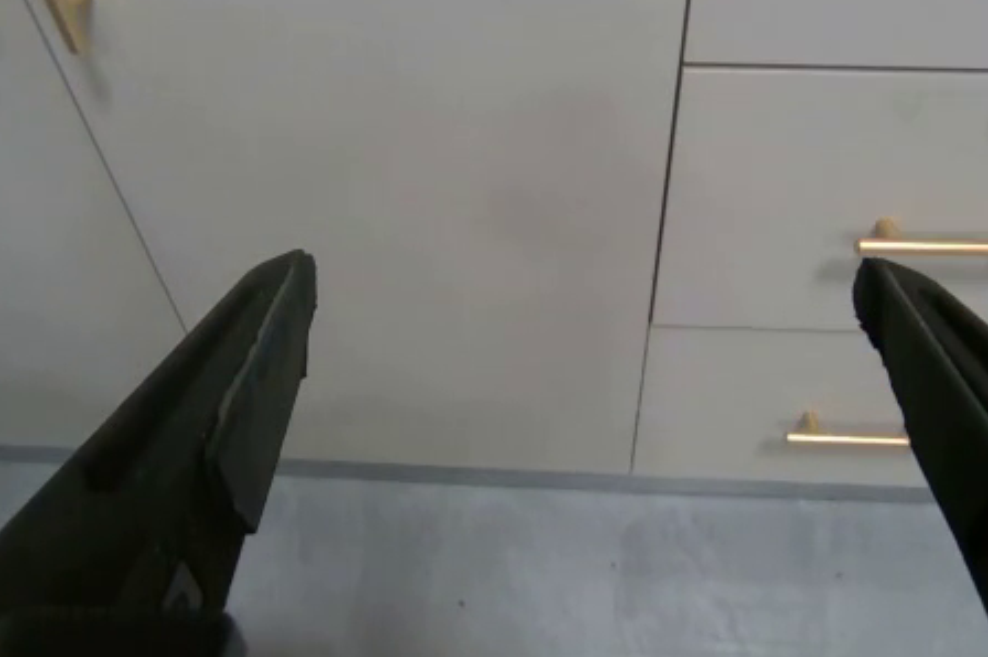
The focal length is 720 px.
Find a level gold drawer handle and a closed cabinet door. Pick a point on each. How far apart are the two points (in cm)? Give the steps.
Level gold drawer handle: pixel (971, 241), depth ≈ 46.9 cm
Closed cabinet door: pixel (387, 162), depth ≈ 46.1 cm
Gap in the image plane ≈ 38.3 cm
Depth gap = 46.9 - 46.1 = 0.8 cm
Straight-line distance = √(gap in the image plane² + depth gap²) = √(38.3² + 0.8²) = 38.3 cm
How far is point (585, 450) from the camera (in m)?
0.659
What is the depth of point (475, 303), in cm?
54.1
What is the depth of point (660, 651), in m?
0.675
